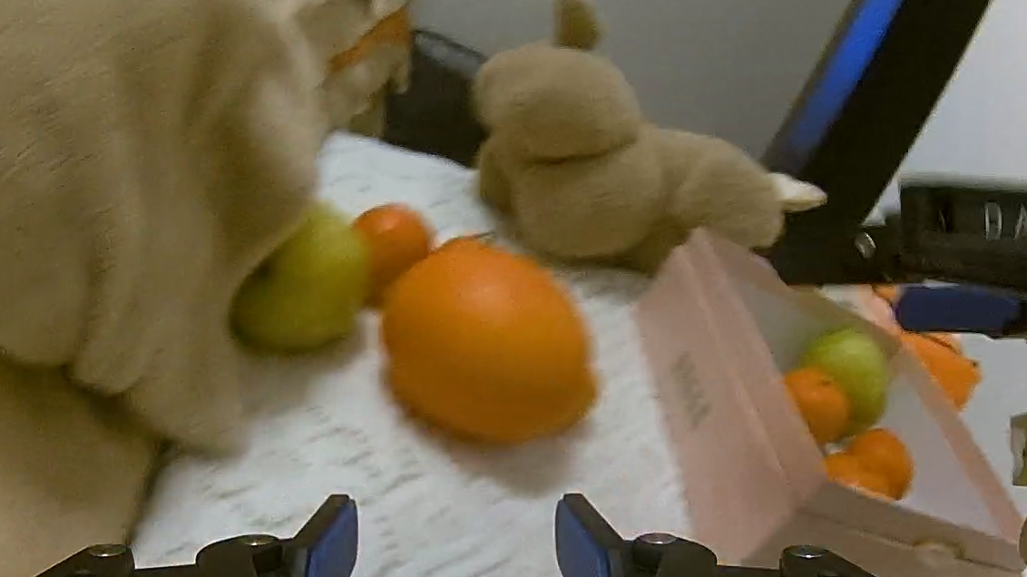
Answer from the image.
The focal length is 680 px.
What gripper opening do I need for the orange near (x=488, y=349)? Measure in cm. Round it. Around 7cm across.
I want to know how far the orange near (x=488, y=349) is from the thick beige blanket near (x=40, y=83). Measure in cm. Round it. Straight line: 16cm.
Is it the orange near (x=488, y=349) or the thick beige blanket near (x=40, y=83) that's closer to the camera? That's the thick beige blanket.
